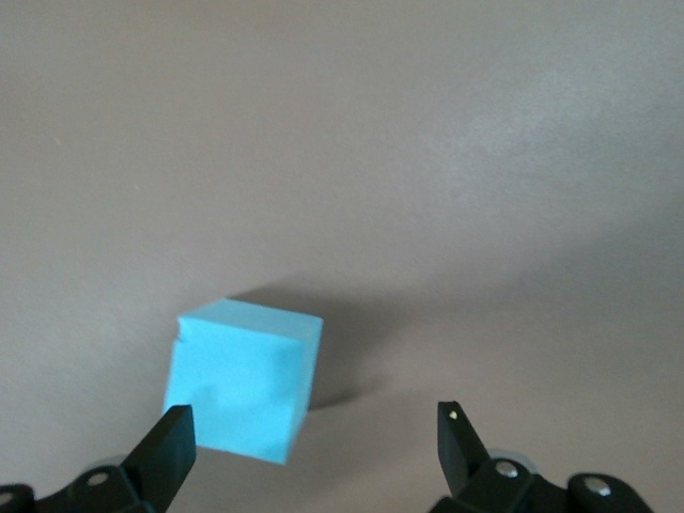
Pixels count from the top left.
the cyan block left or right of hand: left
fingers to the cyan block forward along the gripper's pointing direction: 3 centimetres
